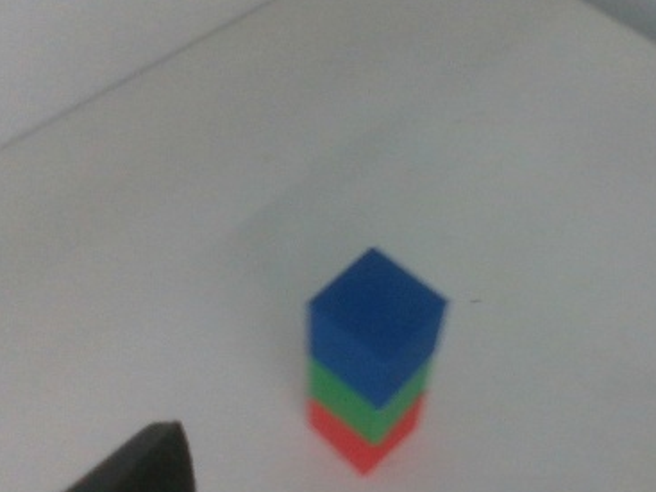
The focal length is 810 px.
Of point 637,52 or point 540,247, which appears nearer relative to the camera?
point 540,247

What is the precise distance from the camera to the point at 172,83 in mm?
726

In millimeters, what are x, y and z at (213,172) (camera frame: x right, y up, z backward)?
(-91, 59, -668)

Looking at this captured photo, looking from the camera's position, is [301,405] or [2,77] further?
[2,77]

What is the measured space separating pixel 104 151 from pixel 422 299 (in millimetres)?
372

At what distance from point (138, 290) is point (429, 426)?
0.229m

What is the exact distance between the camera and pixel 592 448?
20.07 inches

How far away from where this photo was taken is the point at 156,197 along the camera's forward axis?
64.6 cm

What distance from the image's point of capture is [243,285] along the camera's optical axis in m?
0.599

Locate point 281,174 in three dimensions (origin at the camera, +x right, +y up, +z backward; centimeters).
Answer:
(-3.8, 5.8, -67.3)

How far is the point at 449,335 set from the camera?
22.35 inches

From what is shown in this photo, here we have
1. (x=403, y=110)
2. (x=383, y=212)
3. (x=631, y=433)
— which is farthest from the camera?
(x=403, y=110)

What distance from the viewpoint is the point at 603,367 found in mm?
549

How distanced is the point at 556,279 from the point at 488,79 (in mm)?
240

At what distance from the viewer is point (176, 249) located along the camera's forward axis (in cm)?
61.7

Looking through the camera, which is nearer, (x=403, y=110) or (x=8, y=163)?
(x=8, y=163)

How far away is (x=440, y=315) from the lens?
0.397 m

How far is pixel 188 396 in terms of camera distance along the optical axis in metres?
0.538

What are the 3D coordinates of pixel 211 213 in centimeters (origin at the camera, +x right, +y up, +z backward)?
(-8.9, 2.5, -64.2)

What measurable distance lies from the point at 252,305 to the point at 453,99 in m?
0.288

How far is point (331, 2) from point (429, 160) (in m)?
0.222

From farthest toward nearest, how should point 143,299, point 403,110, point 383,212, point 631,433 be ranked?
1. point 403,110
2. point 383,212
3. point 143,299
4. point 631,433

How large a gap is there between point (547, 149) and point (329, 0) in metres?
0.273
